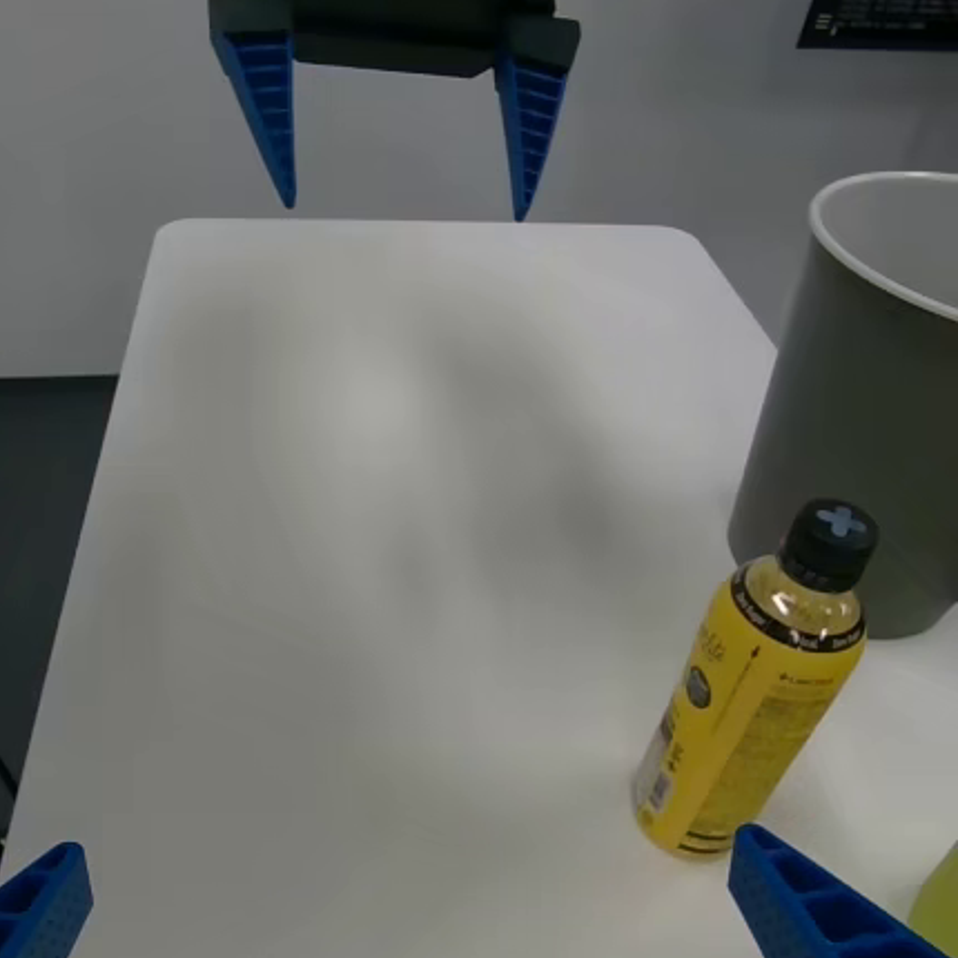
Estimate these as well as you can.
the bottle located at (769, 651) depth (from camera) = 34.5 cm
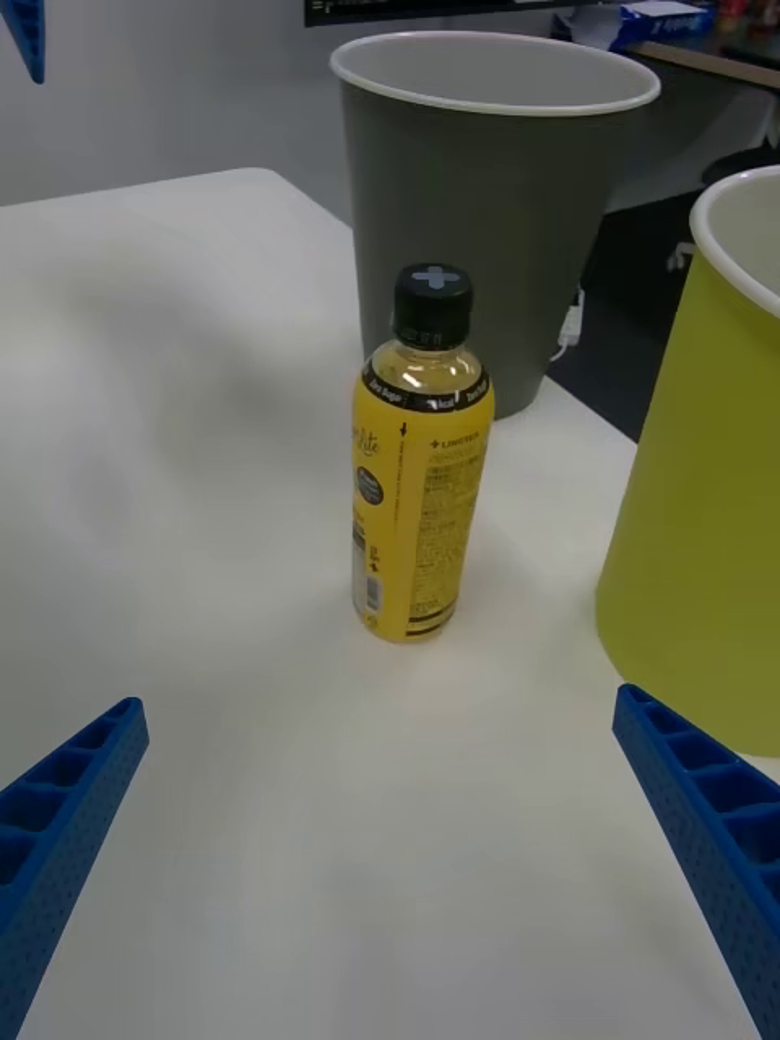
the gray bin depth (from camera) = 36.0 cm
